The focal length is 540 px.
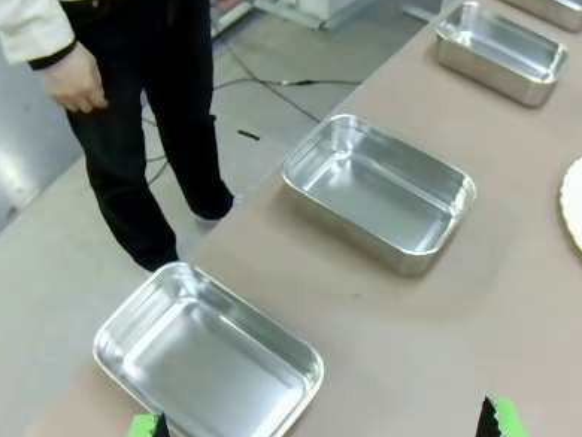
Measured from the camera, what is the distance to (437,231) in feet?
1.89

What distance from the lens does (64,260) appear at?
5.414 feet

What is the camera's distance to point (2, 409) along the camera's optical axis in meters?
1.35

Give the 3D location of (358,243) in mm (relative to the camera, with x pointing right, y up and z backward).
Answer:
(69, -25, -551)

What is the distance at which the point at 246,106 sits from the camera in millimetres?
1989

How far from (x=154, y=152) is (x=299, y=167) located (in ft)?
4.55

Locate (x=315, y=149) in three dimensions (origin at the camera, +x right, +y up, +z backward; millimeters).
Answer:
(28, 78, -607)

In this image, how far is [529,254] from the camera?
55.9cm

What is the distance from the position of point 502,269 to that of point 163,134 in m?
0.99

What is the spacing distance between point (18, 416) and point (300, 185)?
1.24 metres

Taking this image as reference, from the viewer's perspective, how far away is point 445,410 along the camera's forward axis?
0.46 meters

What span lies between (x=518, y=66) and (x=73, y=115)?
2.753 feet

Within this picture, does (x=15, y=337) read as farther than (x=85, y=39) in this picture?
Yes

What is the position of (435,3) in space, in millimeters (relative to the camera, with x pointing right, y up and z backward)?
(690, 1050, -2426)

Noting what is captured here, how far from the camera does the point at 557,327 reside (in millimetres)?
505

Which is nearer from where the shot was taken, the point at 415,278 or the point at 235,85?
the point at 415,278

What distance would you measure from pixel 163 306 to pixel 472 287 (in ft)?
1.03

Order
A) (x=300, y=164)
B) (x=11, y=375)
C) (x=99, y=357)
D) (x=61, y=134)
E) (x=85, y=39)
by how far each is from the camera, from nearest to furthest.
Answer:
(x=99, y=357) < (x=300, y=164) < (x=85, y=39) < (x=11, y=375) < (x=61, y=134)

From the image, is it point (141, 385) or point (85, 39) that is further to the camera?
point (85, 39)

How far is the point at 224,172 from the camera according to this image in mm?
1807

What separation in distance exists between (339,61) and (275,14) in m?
0.46

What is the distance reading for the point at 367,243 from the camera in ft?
1.76

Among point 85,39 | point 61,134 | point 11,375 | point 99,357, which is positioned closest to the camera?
point 99,357
